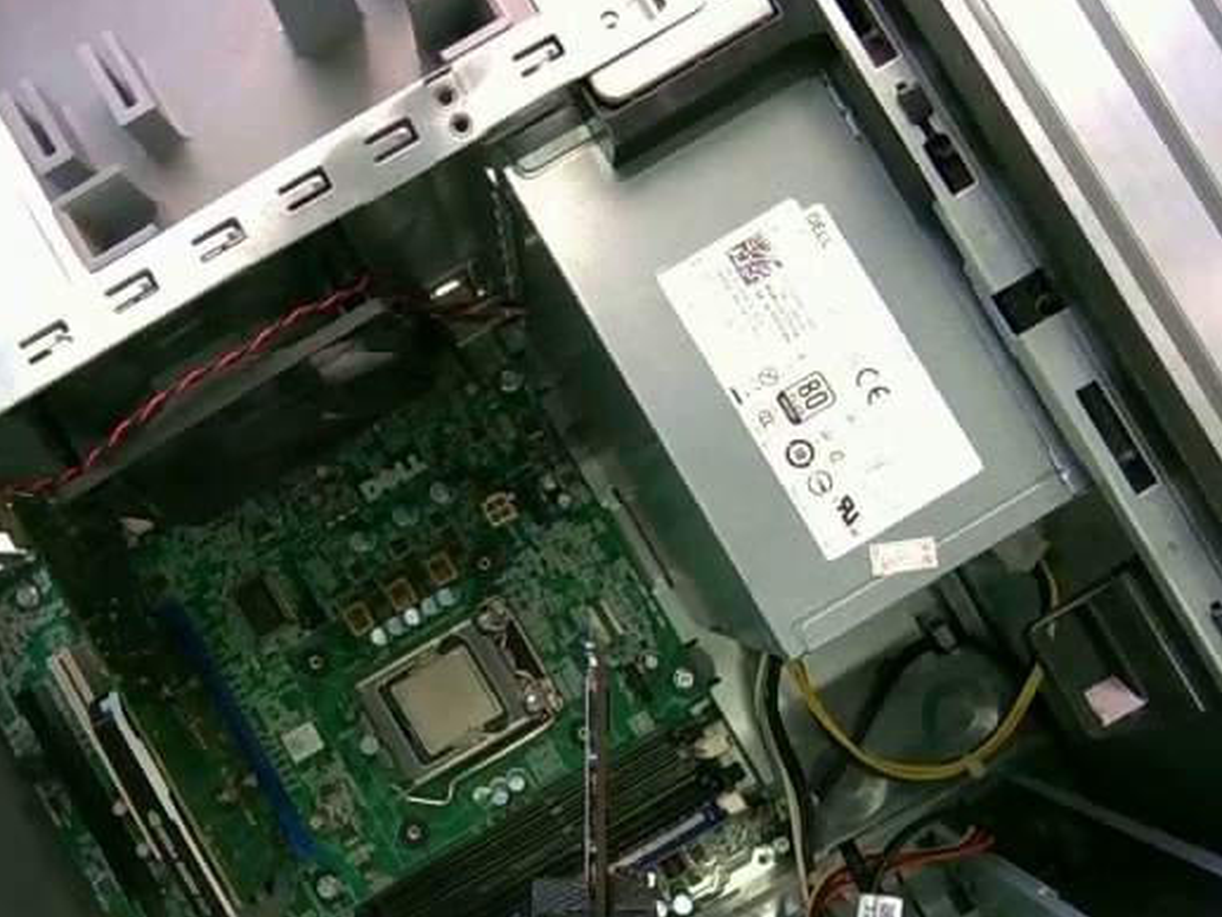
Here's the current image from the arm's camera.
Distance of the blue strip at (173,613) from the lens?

35.3 centimetres

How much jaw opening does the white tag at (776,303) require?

4.2 centimetres

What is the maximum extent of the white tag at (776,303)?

7.7 centimetres

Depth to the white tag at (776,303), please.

21.8 centimetres

